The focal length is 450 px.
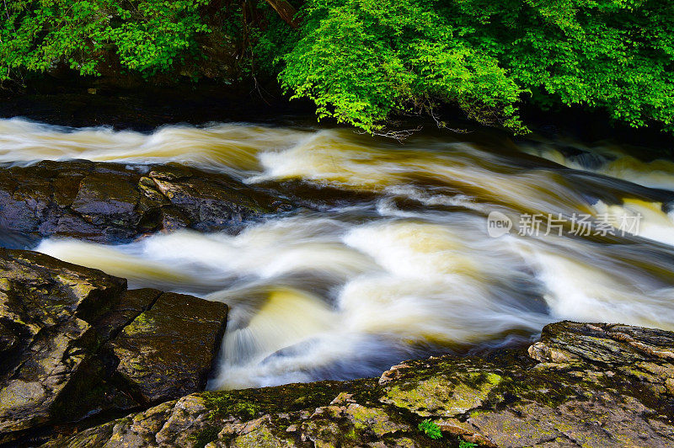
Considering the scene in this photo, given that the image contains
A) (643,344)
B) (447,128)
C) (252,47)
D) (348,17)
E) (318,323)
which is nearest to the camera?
(643,344)

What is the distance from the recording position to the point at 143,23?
31.4 feet

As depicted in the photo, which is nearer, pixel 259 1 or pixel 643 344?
pixel 643 344

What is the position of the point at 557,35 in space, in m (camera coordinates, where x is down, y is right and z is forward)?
(-3.55, 4.15, 8.52)

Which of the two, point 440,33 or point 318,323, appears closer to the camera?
point 318,323

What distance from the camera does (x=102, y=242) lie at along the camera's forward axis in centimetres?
540

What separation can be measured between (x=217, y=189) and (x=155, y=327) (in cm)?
312

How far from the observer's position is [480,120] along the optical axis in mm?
8391

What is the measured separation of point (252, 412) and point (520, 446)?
1.47 metres

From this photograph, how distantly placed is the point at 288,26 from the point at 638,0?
7288 mm

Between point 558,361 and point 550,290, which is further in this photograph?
point 550,290

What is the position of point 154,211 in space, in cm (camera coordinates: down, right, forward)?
(-16, -234, 579)

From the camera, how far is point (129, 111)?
10.3 m

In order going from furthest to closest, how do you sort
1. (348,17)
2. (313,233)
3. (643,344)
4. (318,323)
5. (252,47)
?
1. (252,47)
2. (348,17)
3. (313,233)
4. (318,323)
5. (643,344)

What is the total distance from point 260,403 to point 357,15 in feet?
22.1

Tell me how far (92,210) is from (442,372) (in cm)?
464

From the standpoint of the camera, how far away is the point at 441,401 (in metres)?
2.64

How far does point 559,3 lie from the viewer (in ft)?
26.1

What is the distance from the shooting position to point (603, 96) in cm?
859

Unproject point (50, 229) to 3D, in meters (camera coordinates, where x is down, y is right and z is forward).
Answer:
(0.06, -3.37, 5.32)

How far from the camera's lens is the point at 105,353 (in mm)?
3236

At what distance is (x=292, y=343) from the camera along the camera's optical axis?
13.6 ft

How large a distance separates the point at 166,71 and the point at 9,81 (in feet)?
11.7
